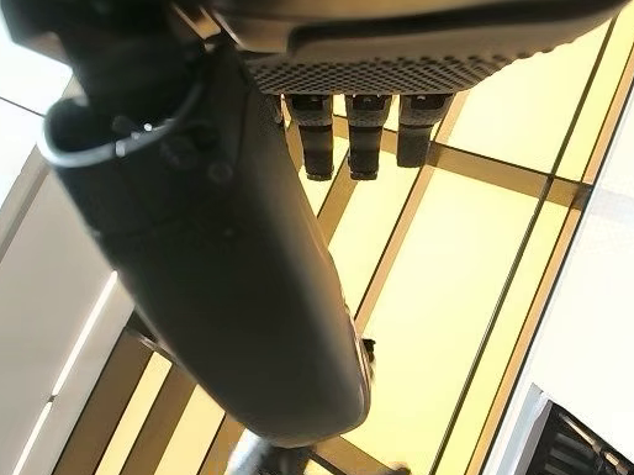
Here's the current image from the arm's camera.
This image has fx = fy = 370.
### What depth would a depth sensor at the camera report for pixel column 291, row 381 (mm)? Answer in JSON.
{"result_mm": 74}

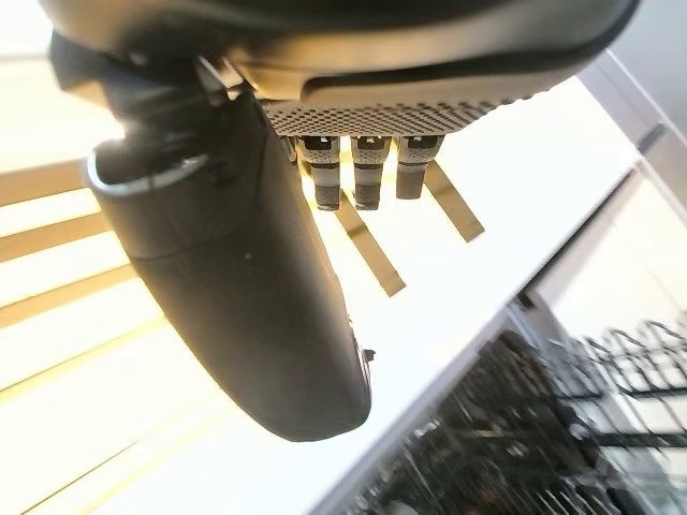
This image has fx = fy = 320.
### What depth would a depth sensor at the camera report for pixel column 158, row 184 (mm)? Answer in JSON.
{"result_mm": 46}

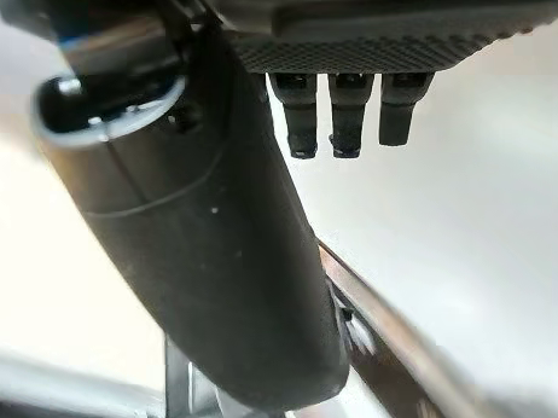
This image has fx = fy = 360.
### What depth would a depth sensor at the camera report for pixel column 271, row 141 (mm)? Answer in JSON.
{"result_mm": 67}

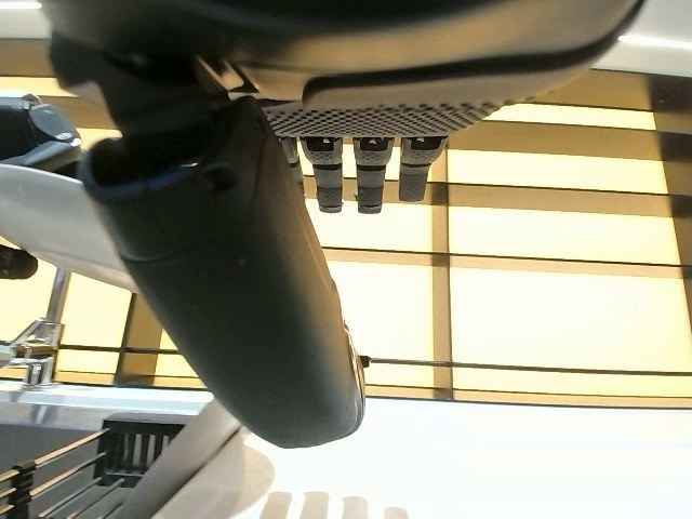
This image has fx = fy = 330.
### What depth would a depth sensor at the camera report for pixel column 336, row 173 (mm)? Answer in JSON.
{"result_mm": 164}

